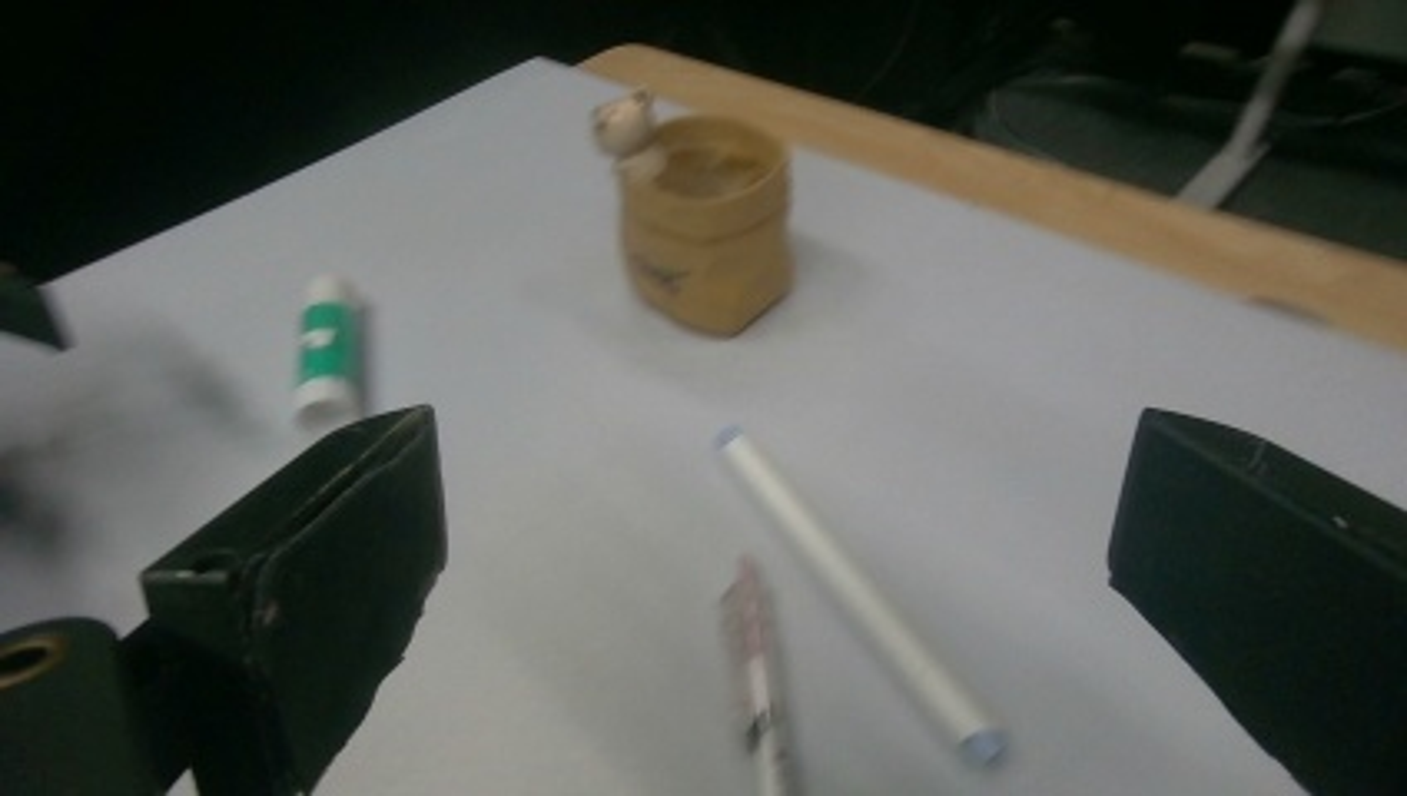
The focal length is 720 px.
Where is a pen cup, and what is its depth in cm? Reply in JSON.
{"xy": [705, 247], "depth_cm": 30.6}
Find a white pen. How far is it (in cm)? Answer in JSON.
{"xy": [744, 601], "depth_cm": 25.2}
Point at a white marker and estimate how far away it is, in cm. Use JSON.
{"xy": [954, 711], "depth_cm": 21.0}
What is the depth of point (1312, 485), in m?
0.067
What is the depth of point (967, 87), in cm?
164.6
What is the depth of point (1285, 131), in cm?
148.6
